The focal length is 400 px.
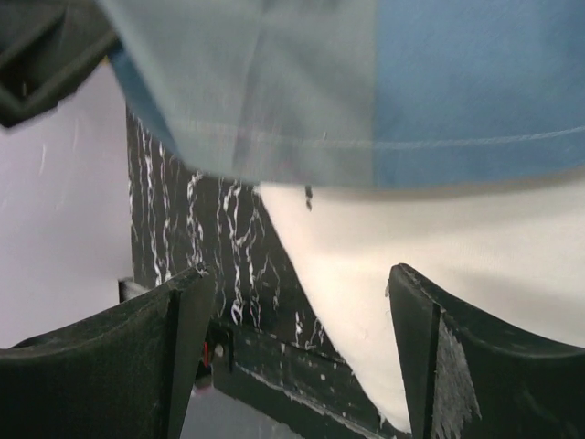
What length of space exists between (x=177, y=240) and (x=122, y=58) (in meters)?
0.54

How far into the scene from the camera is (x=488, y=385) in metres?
0.06

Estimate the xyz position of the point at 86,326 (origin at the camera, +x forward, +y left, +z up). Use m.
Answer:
(0.087, 0.044, -0.023)

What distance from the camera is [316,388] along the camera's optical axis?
504mm

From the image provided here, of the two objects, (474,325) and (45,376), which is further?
(474,325)

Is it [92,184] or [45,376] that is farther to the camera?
[92,184]

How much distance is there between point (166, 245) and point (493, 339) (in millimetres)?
745

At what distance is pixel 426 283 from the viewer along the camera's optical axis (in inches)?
4.56

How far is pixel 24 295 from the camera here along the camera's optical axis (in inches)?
31.11

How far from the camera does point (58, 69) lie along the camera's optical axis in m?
0.22

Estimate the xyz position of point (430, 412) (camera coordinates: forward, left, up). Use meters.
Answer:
(0.095, -0.034, -0.048)

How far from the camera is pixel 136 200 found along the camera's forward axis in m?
0.85

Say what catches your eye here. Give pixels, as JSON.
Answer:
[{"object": "pillow", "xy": [526, 247]}, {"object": "pillowcase hem", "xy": [444, 82]}]

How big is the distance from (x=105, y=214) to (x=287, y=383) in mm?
574

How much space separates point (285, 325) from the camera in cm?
54.0

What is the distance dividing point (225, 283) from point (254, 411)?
7.78 inches

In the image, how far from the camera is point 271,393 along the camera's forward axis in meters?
0.57

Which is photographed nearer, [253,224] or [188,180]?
[253,224]
